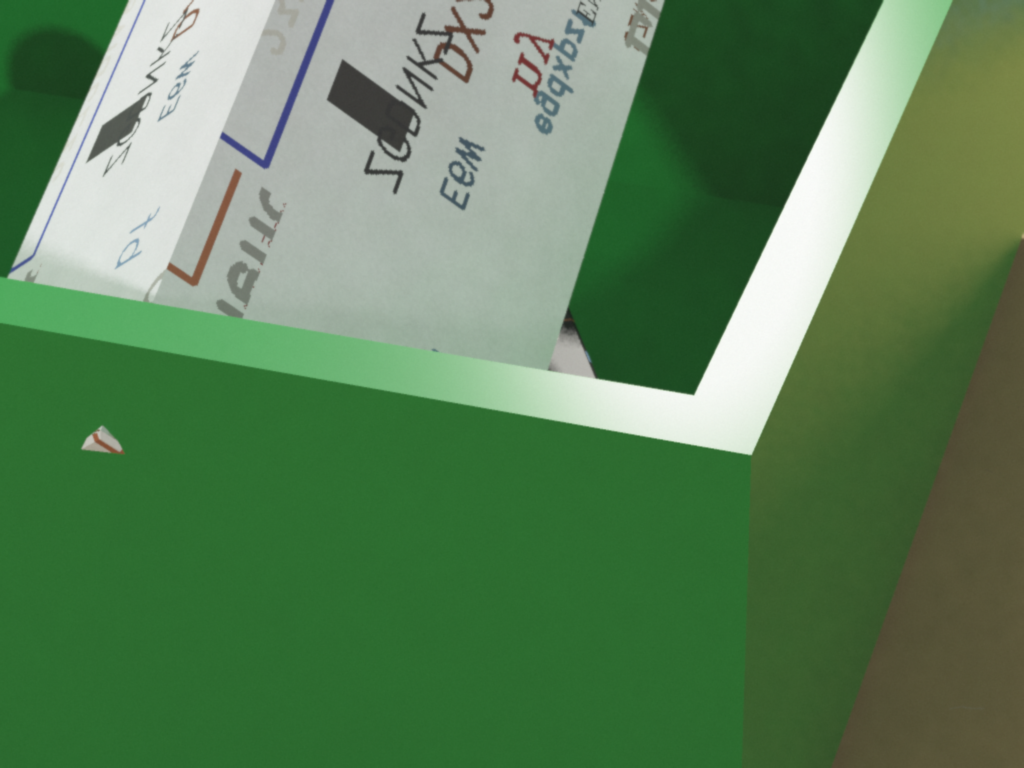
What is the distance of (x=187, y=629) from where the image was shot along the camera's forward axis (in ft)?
1.654

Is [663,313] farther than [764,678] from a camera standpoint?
Yes

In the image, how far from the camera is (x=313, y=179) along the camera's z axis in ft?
1.725

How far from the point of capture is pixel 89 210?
1.806 ft

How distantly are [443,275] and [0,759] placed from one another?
112 mm

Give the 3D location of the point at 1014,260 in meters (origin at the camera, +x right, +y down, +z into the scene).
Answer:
(0.114, -0.028, 0.711)

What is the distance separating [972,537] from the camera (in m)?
0.628

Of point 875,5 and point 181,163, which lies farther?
point 875,5

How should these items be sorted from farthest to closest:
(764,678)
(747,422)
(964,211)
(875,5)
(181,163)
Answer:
(875,5), (964,211), (181,163), (764,678), (747,422)

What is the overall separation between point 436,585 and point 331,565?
0.017m

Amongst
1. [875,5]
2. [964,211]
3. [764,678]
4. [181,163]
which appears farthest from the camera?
[875,5]

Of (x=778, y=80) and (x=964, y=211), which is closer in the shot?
(x=964, y=211)

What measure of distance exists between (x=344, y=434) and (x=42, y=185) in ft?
0.933

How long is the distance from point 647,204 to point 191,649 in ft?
0.813

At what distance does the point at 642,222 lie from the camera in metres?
0.718

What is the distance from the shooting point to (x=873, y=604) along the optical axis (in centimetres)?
58.8

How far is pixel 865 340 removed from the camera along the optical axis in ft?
1.732

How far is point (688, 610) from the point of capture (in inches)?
18.44

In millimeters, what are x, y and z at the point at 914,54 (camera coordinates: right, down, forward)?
(70, -57, 542)

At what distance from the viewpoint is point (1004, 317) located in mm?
692

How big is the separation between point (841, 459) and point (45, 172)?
0.279 meters

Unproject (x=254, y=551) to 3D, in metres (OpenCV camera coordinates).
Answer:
(-0.040, 0.026, 0.490)
